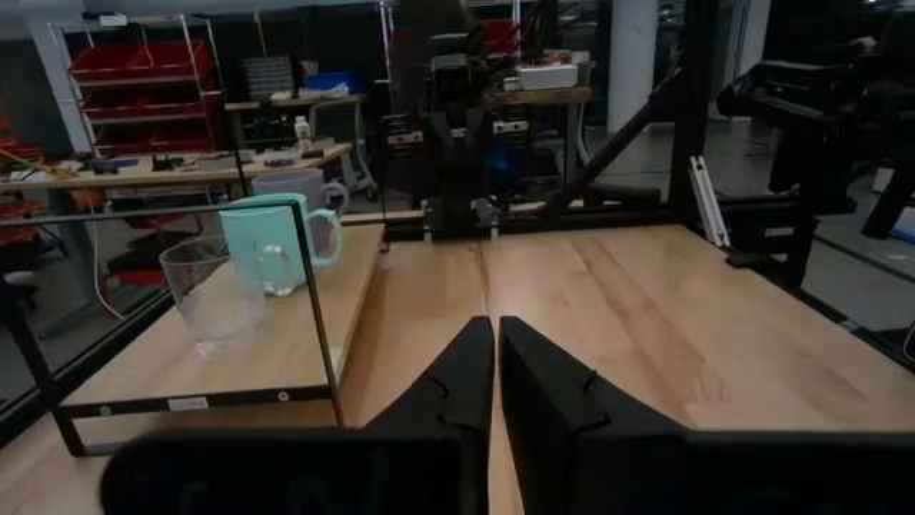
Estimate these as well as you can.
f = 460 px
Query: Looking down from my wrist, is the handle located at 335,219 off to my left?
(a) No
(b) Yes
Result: b
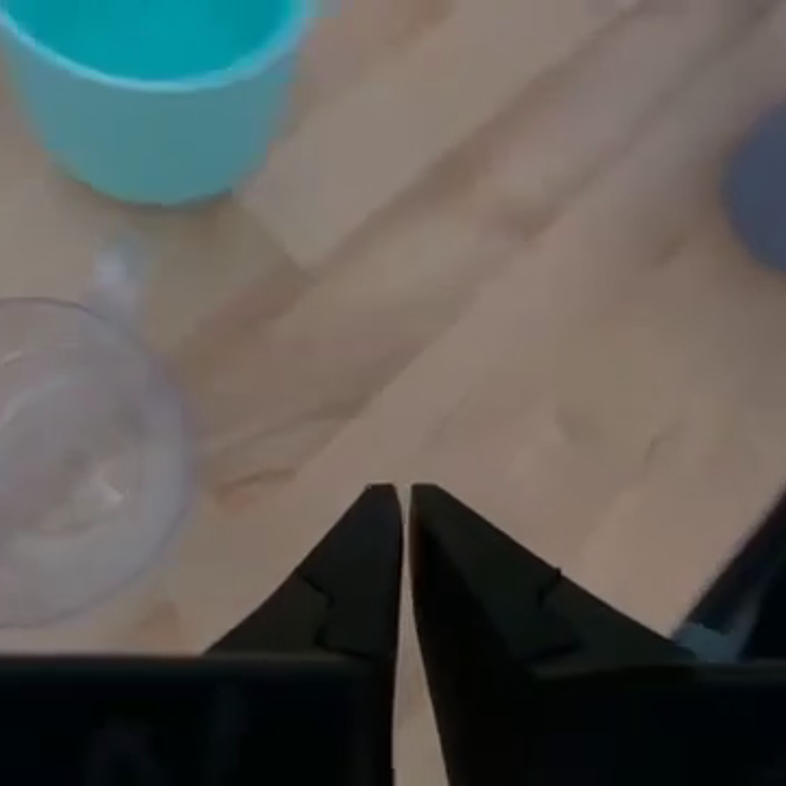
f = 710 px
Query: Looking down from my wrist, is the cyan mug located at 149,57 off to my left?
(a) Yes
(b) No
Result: a
